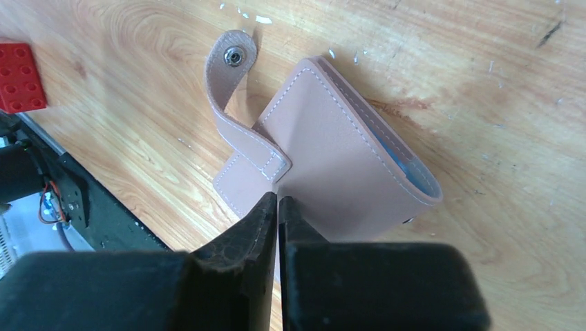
<question>Estimate the true distance between point [526, 154] and point [522, 112].</question>
<answer>1.4 cm</answer>
<question>How far away from the viewer does point [362, 53] sit?
A. 3.7 cm
B. 6.6 cm
C. 11.7 cm</question>
<answer>C.</answer>
<question>How far off is point [387, 62] from whoever took this picture?
A. 105.5 cm
B. 11.3 cm
C. 23.8 cm
D. 50.1 cm</question>
<answer>B.</answer>
<question>How far away from the viewer does point [257, 272] sit?
A. 15.9 cm
B. 7.8 cm
C. 3.8 cm</question>
<answer>B.</answer>
<question>If I'm looking through this camera, how far away is point [336, 234]?
A. 5.9 cm
B. 13.0 cm</question>
<answer>B.</answer>
<question>Tell me: point [522, 112] or point [124, 194], which is nearer the camera?
A. point [522, 112]
B. point [124, 194]</question>
<answer>A.</answer>
<question>Tell me how far into the scene point [526, 154] sits, measured from the camera.
A. 27.2 cm
B. 9.8 cm
C. 45.3 cm
D. 16.4 cm</question>
<answer>B.</answer>
